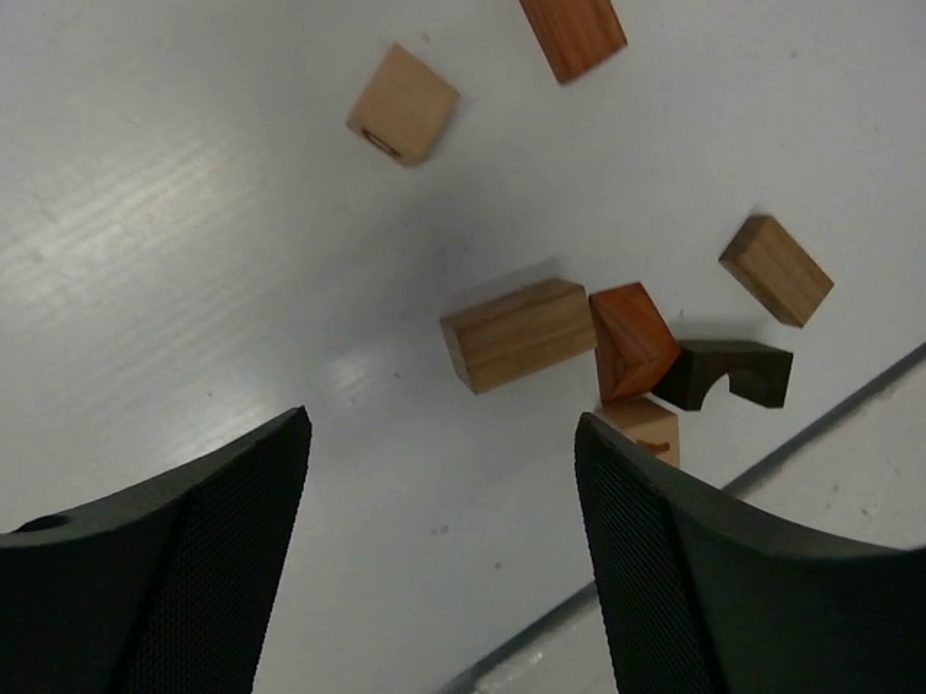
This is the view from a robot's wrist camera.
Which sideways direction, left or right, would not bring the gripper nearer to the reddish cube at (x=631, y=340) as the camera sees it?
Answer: Left
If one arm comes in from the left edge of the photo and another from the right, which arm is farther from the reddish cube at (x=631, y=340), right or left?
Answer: Left
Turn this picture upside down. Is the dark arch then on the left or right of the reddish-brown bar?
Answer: Left
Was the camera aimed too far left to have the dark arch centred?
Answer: Yes
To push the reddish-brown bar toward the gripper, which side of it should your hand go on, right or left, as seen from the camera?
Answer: Right
